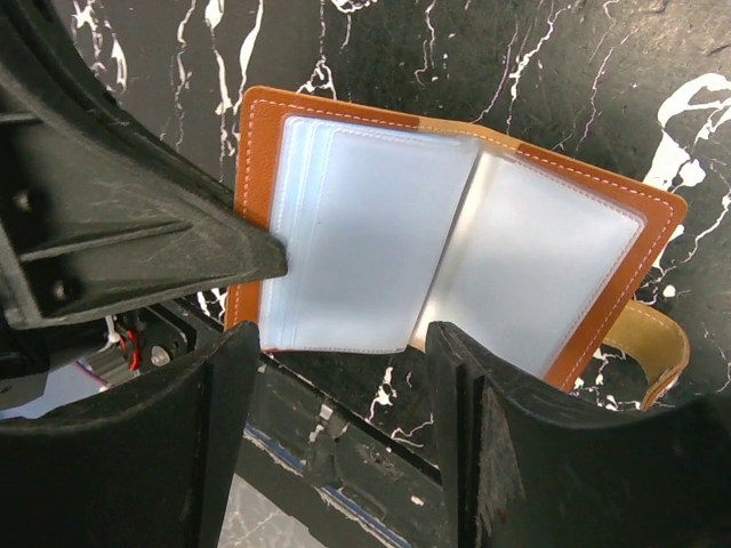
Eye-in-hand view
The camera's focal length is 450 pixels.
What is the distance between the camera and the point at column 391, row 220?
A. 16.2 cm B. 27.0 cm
A
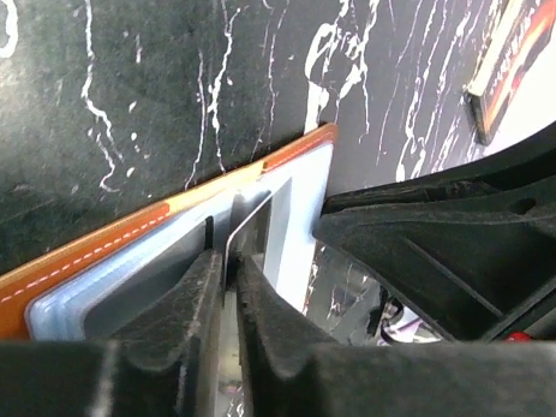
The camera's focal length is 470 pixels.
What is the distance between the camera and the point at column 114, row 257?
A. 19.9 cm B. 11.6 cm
B
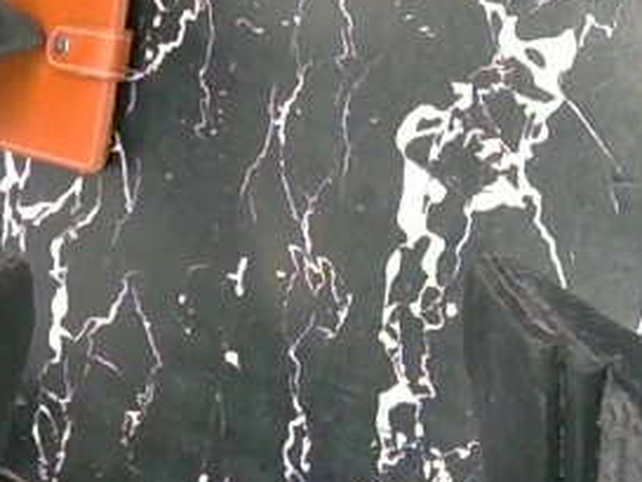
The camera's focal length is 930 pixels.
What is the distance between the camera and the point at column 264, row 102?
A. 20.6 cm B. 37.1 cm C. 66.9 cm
B
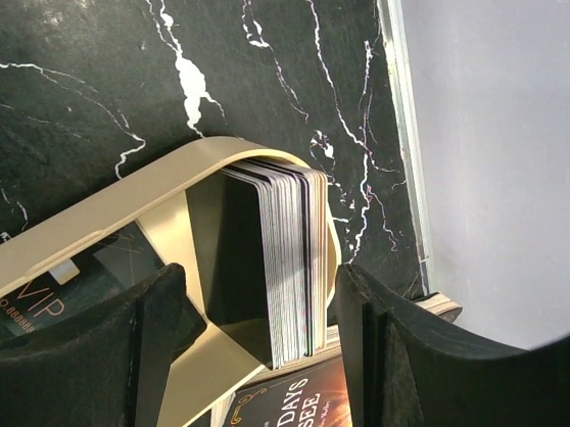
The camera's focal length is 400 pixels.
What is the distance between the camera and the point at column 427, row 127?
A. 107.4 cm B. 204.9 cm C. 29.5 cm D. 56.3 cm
C
